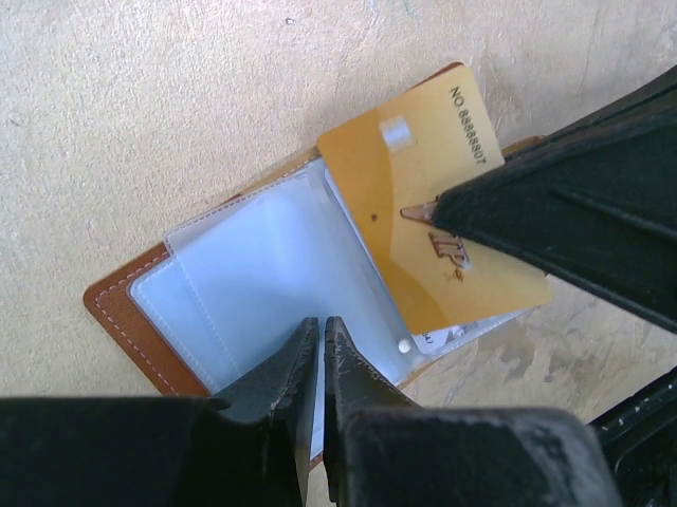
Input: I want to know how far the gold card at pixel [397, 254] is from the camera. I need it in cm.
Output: 15.1 centimetres.
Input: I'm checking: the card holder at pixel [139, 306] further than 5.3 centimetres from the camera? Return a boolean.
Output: True
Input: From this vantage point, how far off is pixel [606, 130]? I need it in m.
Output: 0.105 metres.
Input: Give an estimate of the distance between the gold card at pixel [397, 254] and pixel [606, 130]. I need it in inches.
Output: 2.9 inches.
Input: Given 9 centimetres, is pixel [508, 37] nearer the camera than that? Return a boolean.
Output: False
